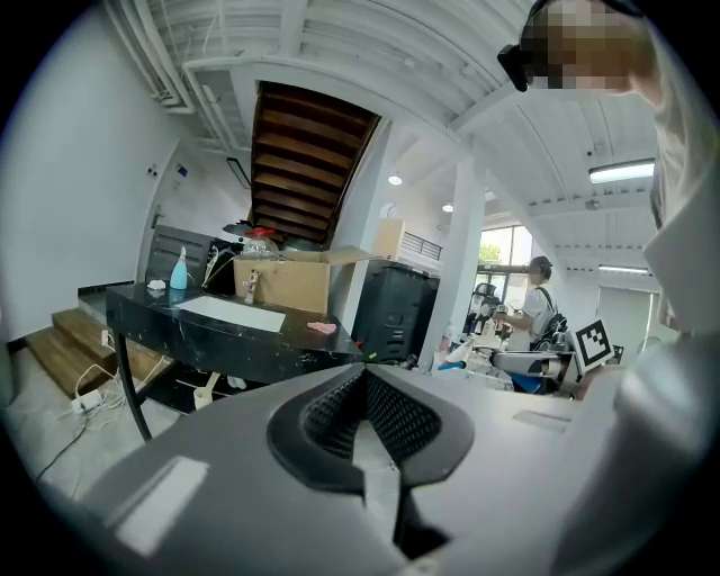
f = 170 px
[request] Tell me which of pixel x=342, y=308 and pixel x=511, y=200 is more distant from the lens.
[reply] Pixel x=511, y=200.
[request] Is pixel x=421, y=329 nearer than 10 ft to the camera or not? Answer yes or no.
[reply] Yes.
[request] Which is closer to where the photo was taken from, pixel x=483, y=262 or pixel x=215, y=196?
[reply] Pixel x=215, y=196.
